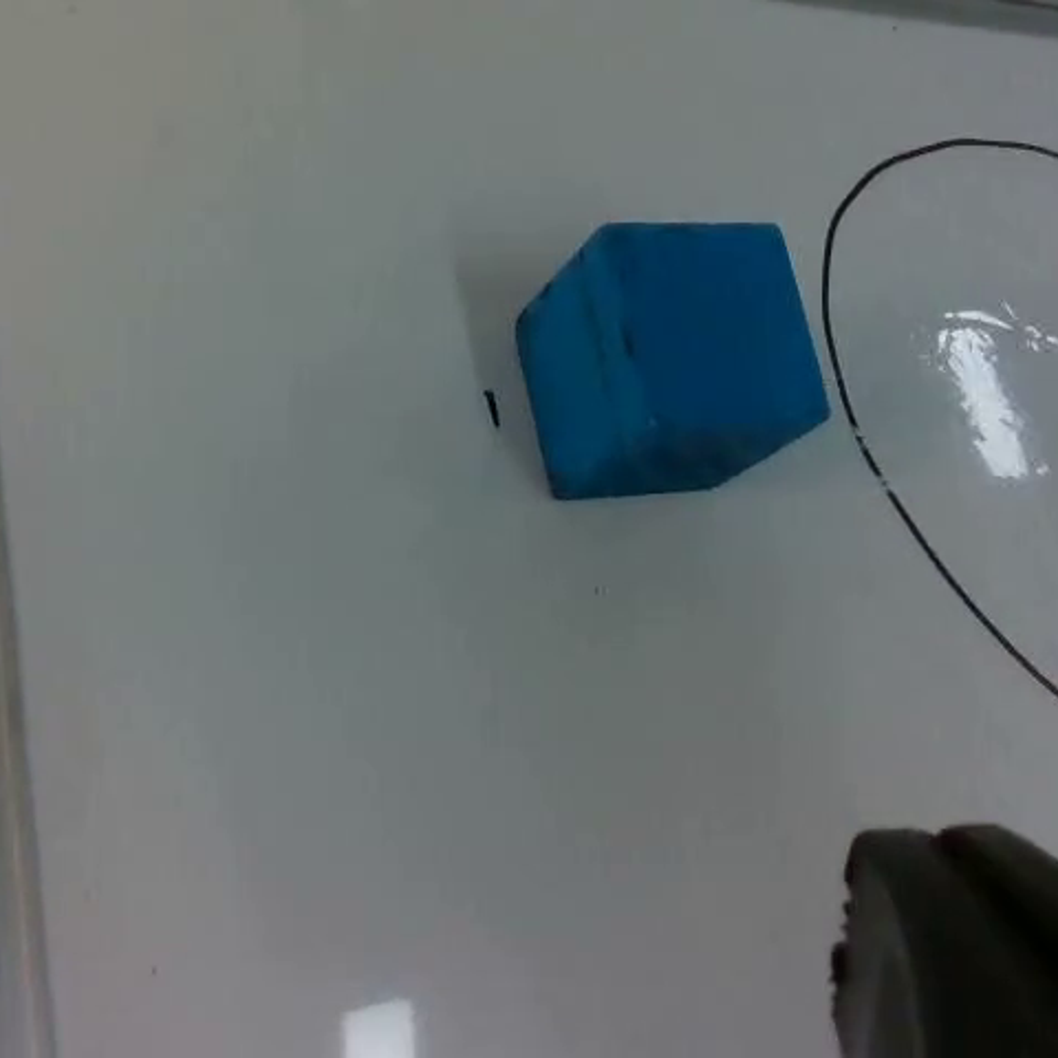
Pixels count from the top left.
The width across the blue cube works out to 7.2 cm.
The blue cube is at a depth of 31.7 cm.
